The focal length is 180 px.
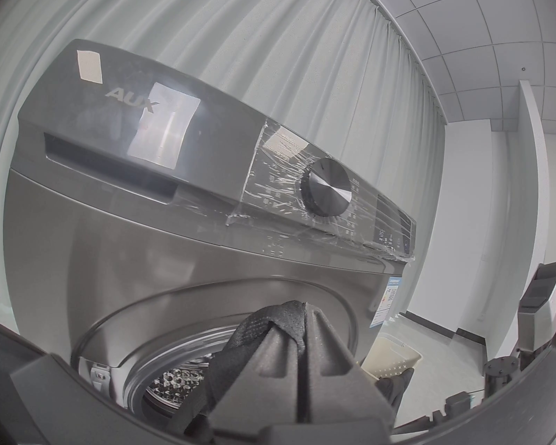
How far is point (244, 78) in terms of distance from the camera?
60.5cm

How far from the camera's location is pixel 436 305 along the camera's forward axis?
1.58 metres

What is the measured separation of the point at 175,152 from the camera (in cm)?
11.5

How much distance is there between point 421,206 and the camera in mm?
1513

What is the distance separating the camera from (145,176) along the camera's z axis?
0.11m

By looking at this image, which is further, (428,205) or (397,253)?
(428,205)

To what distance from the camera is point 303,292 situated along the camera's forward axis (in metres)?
0.21

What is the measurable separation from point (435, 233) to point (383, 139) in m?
1.64

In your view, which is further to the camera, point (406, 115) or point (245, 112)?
point (406, 115)

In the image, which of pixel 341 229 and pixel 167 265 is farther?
pixel 341 229

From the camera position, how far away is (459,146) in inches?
63.96

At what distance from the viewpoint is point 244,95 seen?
652 mm

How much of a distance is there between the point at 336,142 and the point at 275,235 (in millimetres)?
873

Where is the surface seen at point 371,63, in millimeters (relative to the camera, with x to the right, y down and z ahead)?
(649, -1154, 911)

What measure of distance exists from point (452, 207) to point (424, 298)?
3.937 feet

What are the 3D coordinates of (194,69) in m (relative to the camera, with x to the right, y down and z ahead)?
(-0.329, -0.558, 0.513)

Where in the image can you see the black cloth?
[263,324]

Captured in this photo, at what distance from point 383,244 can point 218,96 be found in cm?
28.0
